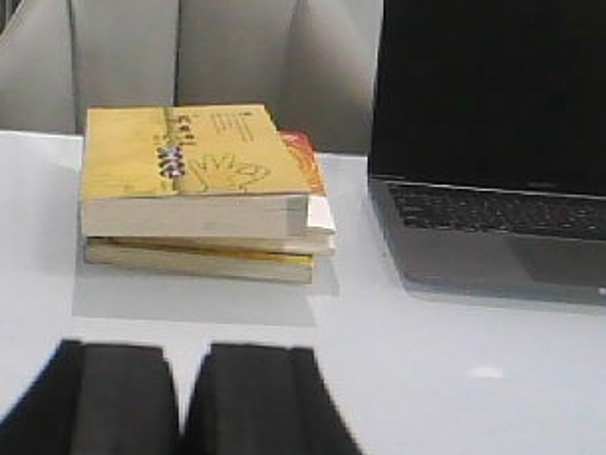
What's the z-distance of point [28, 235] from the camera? 67.5 cm
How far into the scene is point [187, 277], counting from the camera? 64.0 cm
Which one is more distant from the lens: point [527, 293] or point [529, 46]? point [529, 46]
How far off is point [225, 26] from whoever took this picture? 119.2 cm
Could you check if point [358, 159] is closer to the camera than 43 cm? no
